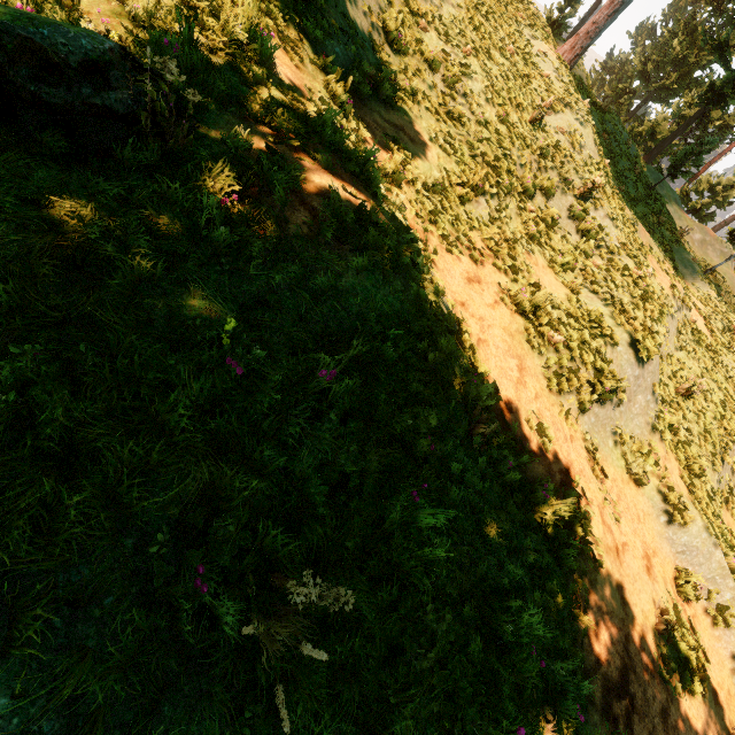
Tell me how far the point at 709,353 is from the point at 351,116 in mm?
16543

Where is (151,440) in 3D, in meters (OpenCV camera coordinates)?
(-1.24, 0.42, 2.11)

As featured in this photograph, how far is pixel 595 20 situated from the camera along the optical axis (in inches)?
618

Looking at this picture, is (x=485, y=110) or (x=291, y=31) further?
(x=485, y=110)

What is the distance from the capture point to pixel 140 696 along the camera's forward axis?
71.7 inches

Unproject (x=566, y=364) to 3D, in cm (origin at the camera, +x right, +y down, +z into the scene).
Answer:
(434, -6, 800)

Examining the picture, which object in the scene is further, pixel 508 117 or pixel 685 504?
pixel 508 117

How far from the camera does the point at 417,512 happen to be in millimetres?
2768

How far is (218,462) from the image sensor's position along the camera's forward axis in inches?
86.7

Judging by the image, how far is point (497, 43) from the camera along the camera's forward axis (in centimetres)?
1297

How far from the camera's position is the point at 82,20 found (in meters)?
3.63

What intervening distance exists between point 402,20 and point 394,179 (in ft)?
20.2

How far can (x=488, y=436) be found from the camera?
4895 millimetres

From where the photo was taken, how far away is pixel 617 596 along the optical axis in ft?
20.0

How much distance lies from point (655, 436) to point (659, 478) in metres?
1.25

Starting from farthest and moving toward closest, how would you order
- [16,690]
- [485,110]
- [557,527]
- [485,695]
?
[485,110] > [557,527] > [485,695] > [16,690]

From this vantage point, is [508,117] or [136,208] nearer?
[136,208]

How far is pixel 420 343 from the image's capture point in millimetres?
4137

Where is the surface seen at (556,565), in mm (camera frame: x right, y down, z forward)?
(2719, 2851, 5289)

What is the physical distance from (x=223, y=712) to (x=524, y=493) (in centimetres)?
461

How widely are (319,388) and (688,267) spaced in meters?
26.6

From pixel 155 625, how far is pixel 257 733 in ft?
2.74

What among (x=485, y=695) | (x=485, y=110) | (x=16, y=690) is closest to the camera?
(x=16, y=690)
